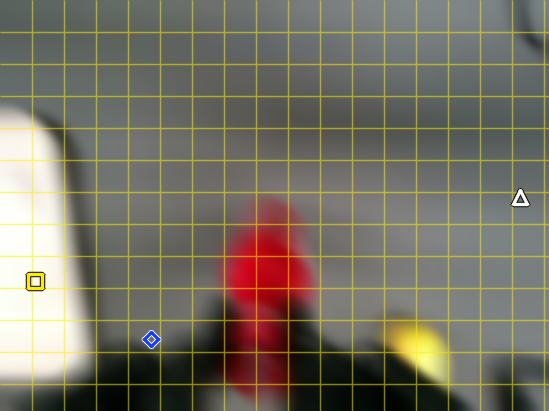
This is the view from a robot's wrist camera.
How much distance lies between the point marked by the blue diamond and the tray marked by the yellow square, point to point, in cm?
12.6
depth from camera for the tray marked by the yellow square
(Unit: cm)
31.9
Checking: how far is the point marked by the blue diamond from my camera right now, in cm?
33.2
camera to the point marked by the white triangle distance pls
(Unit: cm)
29.1
